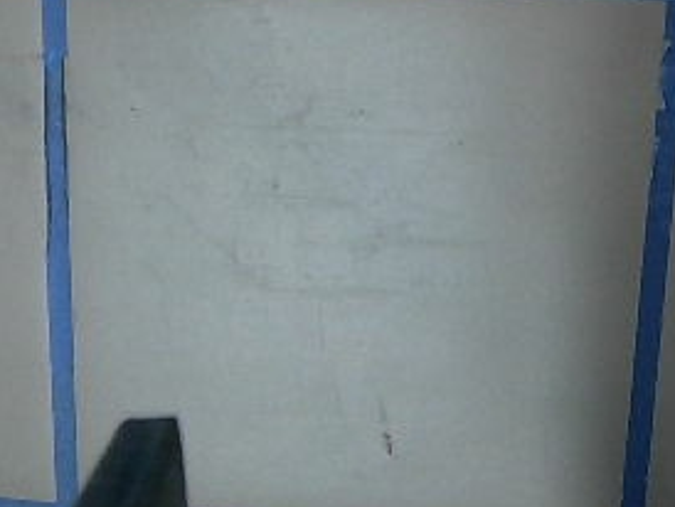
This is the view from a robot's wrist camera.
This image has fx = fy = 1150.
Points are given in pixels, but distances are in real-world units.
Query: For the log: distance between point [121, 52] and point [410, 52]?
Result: approximately 11.2cm
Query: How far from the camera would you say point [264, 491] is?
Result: approximately 50.0cm
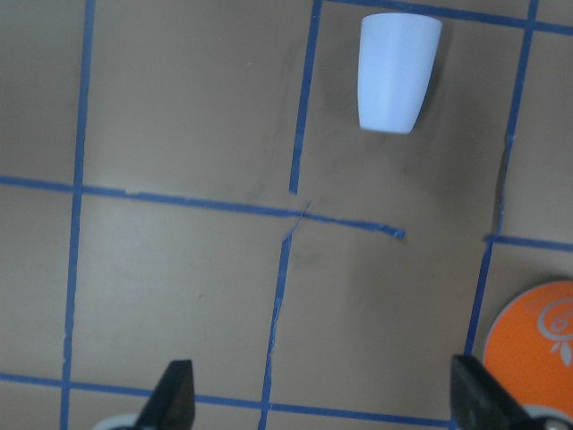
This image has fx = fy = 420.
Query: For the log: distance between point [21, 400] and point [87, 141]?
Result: approximately 33.4cm
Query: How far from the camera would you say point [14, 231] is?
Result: approximately 48.2cm
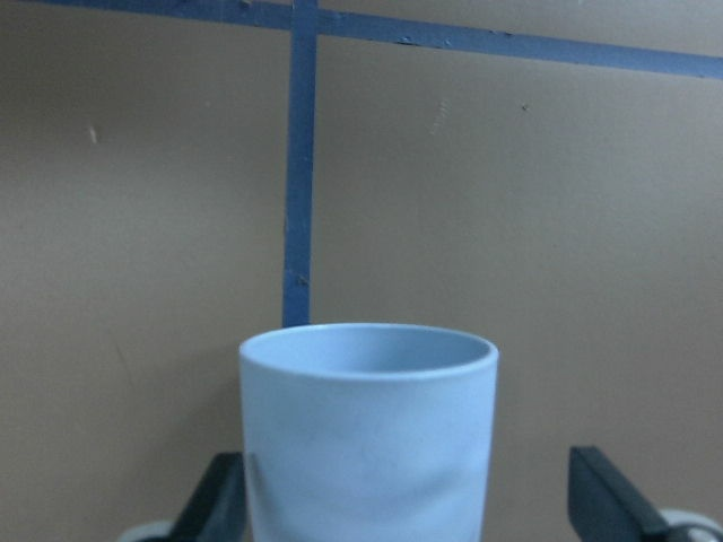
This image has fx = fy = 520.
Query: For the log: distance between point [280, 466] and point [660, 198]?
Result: approximately 19.4cm
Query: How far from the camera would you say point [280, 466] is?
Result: approximately 14.5cm
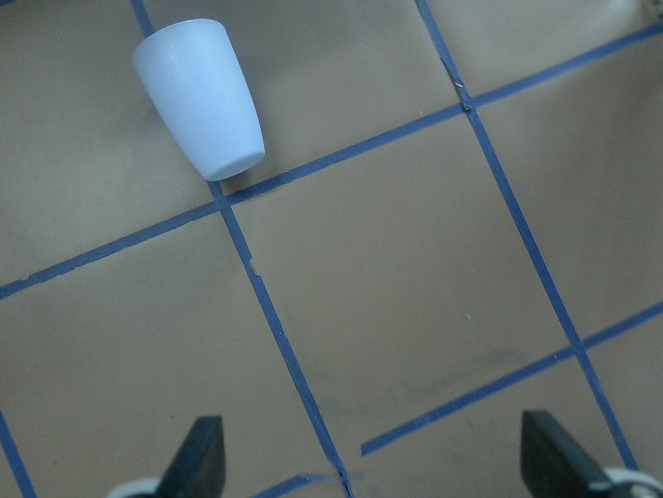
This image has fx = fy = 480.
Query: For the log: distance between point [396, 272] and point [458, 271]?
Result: approximately 5.6cm
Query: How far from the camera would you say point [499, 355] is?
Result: approximately 42.7cm
